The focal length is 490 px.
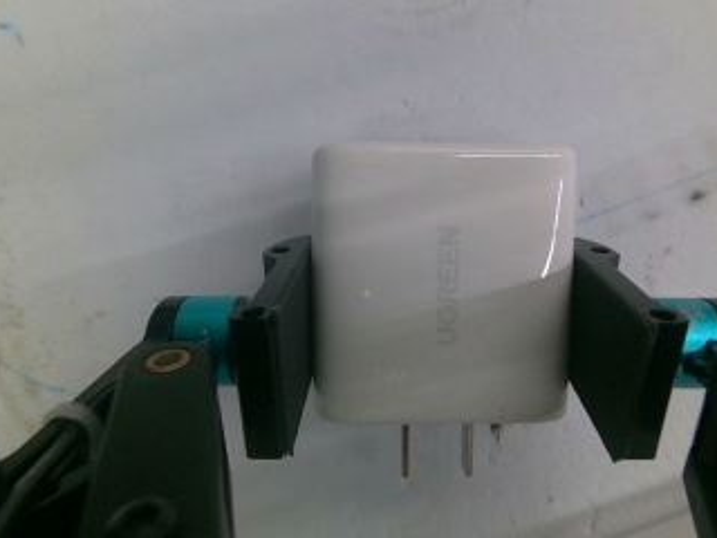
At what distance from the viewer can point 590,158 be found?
11.7cm

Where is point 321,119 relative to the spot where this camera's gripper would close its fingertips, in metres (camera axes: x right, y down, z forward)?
(-0.026, -0.044, 0.008)

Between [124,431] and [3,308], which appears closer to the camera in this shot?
[124,431]

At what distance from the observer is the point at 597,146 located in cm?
11.7

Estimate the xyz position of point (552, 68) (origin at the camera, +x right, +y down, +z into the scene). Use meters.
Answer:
(0.048, -0.050, 0.117)

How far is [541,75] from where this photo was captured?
4.62 inches

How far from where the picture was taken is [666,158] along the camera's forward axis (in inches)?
4.57

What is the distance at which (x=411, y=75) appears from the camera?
0.119m

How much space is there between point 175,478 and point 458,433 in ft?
0.273

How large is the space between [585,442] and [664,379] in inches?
2.33

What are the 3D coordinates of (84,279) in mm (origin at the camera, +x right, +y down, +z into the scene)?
(-67, 2, 124)

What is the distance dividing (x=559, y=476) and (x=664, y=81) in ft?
0.337

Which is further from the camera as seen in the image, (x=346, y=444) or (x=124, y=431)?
(x=346, y=444)

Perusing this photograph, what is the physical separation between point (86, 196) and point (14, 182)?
0.058 ft

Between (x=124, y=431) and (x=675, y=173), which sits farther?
(x=675, y=173)

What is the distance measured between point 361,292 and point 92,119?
0.084 m

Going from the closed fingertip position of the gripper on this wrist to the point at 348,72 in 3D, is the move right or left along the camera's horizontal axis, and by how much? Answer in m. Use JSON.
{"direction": "left", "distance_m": 0.020}

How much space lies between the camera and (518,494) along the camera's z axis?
0.394ft

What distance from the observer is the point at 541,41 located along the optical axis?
117 millimetres

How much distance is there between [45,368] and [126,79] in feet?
0.243

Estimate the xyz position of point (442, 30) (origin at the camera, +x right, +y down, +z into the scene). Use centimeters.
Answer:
(2.1, -5.9, 11.8)

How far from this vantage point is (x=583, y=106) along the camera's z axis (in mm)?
117

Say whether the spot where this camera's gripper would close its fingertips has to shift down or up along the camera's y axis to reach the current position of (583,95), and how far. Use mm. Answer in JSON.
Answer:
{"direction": "up", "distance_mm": 51}

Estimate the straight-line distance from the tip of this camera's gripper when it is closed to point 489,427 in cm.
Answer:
3.7

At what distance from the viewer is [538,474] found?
12.0 cm
